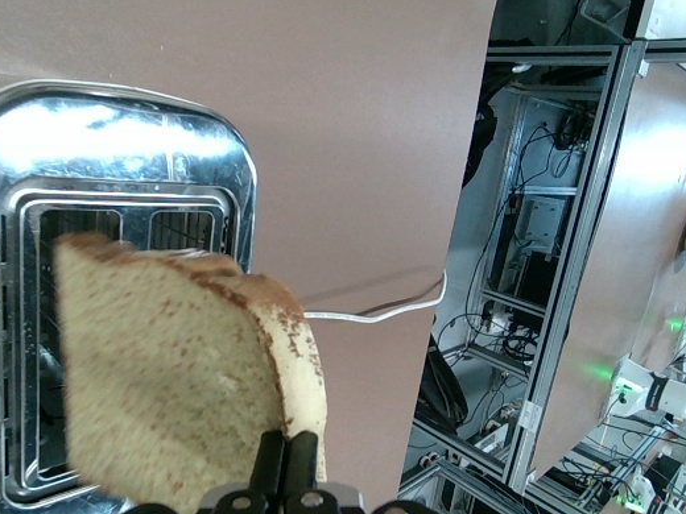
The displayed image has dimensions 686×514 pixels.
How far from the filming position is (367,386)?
0.74 meters

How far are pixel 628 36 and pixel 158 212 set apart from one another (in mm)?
1312

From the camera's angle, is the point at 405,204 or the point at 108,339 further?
the point at 405,204

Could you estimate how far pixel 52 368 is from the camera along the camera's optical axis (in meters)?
0.24

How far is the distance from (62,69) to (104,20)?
0.162 feet

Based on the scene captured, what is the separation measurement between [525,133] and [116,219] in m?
2.37

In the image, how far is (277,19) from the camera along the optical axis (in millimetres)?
484

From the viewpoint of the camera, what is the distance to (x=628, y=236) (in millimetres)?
1490

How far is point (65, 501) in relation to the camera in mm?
254

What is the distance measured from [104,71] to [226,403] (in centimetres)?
32.8

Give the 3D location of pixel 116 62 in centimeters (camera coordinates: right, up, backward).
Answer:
(-17.5, 15.0, -39.0)

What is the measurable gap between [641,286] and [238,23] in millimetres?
1730

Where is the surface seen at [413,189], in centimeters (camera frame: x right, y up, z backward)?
(9.5, 9.2, -70.0)

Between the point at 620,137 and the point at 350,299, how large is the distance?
0.93m

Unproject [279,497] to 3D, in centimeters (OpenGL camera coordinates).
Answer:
(-1.6, -6.1, -12.6)

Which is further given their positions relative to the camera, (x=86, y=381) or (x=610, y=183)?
(x=610, y=183)

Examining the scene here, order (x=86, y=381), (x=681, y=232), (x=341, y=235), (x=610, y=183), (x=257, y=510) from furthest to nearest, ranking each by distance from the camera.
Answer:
(x=681, y=232)
(x=610, y=183)
(x=341, y=235)
(x=86, y=381)
(x=257, y=510)

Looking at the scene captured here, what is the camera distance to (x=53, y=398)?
0.788ft

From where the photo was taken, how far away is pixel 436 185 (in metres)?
0.74

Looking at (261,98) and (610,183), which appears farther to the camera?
(610,183)

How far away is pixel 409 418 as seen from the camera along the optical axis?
85.0cm

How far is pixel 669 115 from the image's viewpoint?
1457 mm

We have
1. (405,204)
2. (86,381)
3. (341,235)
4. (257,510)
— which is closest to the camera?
(257,510)
